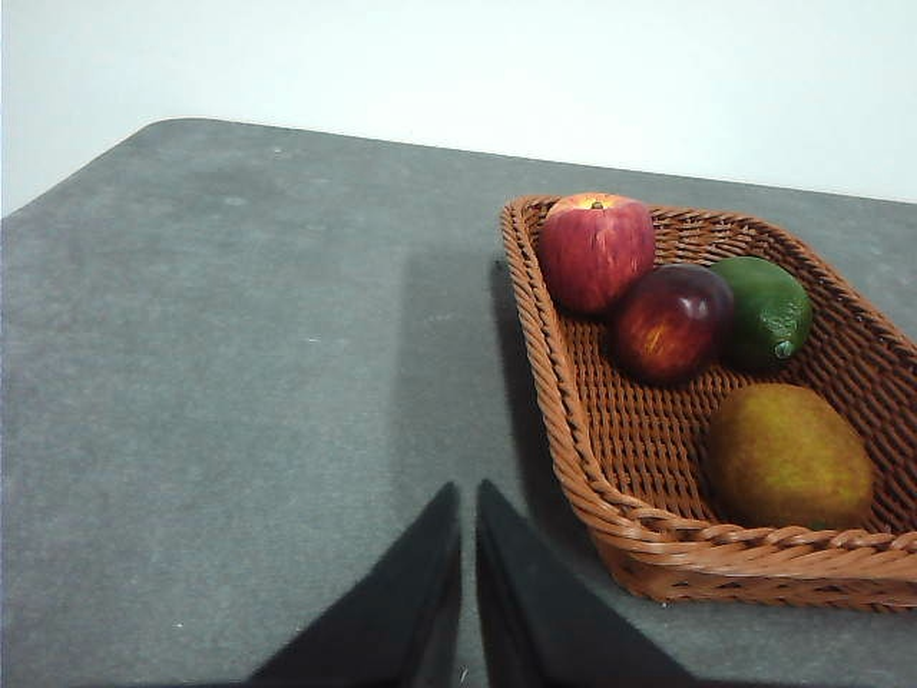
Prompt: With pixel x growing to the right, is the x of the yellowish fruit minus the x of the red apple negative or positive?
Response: Positive.

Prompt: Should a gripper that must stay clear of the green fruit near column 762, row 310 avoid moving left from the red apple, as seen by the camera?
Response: No.

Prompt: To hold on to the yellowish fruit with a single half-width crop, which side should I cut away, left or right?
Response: Left.

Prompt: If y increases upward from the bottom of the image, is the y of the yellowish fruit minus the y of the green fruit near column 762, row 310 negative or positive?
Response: Negative.

